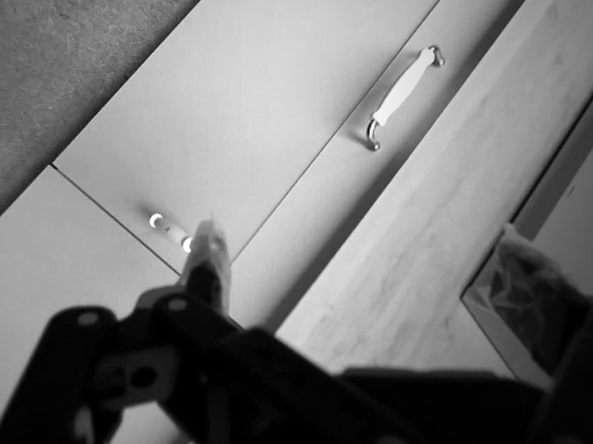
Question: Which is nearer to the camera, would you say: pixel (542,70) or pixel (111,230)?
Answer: pixel (542,70)

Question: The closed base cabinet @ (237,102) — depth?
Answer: 682 millimeters

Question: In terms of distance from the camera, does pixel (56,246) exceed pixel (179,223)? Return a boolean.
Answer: true

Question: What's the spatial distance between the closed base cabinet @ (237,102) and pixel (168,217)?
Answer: 185 millimeters

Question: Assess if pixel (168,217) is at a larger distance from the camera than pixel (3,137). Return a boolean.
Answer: false

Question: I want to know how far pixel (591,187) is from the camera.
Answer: 579 millimeters

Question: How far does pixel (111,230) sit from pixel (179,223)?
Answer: 124 millimeters

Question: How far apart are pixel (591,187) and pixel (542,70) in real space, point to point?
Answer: 137 millimeters

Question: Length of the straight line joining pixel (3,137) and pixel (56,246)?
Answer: 376 millimeters

